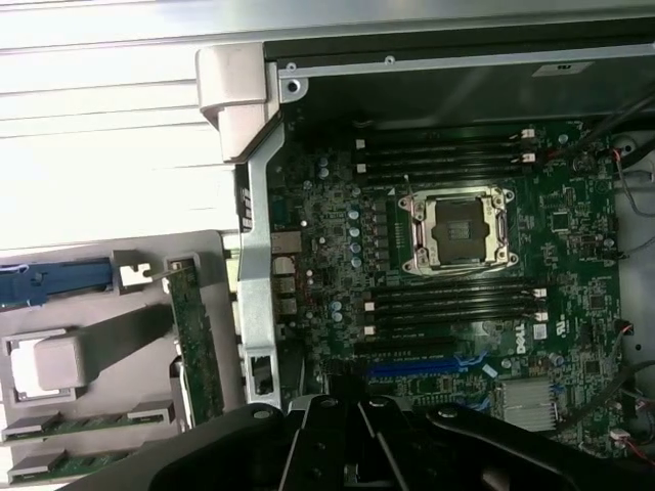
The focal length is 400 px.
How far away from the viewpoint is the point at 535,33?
20.5 centimetres

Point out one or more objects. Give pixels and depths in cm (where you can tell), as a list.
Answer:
- upright expansion card (194, 349): 30.9 cm
- square silver processor (26, 370)
- motherboard (328, 235): 35.2 cm

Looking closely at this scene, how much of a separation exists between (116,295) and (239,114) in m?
0.242

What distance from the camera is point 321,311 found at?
35.4 centimetres

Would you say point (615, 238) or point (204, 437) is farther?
point (615, 238)

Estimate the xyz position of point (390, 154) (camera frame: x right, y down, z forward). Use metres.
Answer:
(0.055, -0.082, 0.347)

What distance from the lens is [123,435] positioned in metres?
0.364

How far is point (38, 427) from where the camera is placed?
0.343 m

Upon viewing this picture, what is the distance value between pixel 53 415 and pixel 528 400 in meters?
0.425

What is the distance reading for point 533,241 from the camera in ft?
1.166

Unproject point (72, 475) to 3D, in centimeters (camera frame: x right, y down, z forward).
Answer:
(-22.3, 19.8, 35.0)

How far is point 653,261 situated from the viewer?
35.8 centimetres

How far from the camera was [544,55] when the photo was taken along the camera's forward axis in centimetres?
20.6

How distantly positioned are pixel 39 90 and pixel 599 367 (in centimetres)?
56.8

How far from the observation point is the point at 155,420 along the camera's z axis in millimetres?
345

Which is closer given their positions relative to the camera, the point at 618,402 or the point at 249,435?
the point at 249,435

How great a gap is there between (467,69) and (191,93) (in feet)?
0.843
